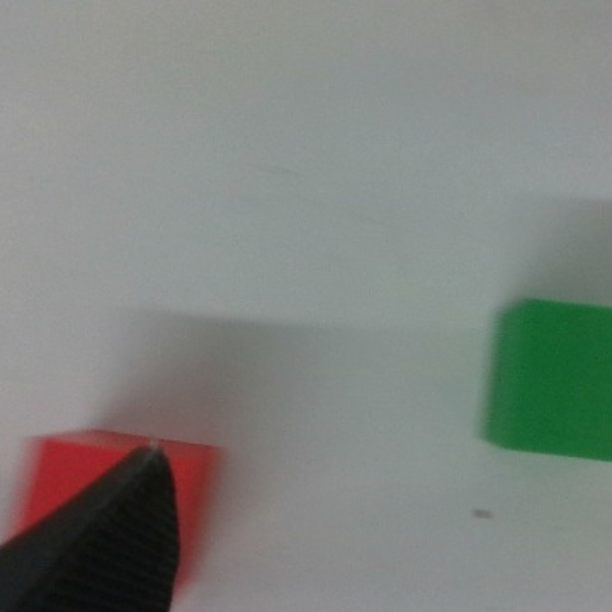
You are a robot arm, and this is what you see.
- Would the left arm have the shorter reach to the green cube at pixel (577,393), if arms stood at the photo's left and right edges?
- No
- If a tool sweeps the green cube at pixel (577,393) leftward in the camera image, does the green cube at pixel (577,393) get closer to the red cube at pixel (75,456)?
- Yes
